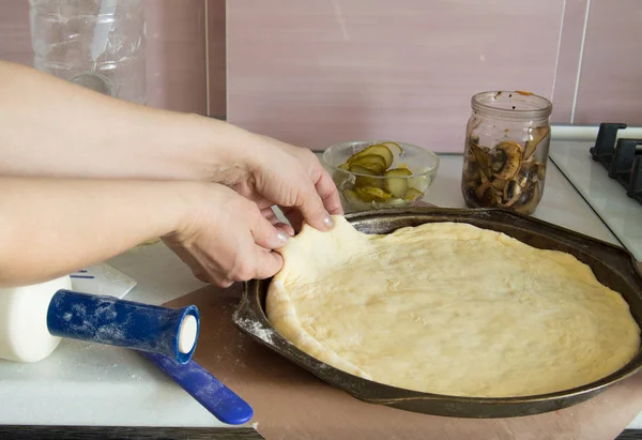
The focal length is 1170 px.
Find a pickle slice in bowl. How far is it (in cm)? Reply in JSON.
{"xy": [373, 152], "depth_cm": 120.9}
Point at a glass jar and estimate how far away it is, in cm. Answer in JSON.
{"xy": [506, 151], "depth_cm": 117.3}
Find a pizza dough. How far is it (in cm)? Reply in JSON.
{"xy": [449, 309], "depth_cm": 102.2}
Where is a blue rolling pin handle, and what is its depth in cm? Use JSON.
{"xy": [120, 322], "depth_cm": 94.2}
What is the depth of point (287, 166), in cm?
107.0
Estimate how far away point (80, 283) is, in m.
1.057
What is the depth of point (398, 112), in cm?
133.8
